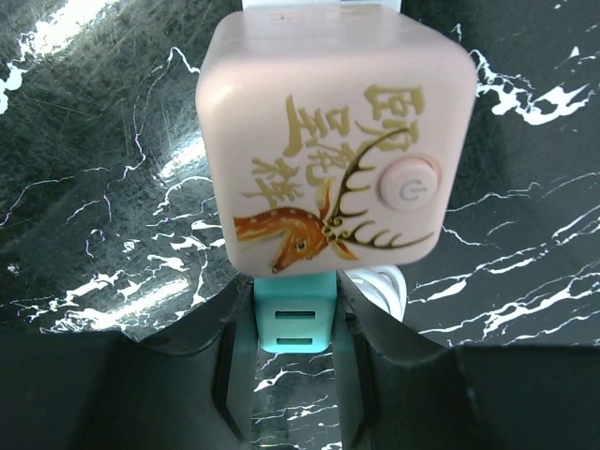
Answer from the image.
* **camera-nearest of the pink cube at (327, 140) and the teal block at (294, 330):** pink cube
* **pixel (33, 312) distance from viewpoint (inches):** 9.5
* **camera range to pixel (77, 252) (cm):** 20.9
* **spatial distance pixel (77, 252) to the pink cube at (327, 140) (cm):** 19.4
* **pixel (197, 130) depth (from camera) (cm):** 16.6
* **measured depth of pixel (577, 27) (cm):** 14.5
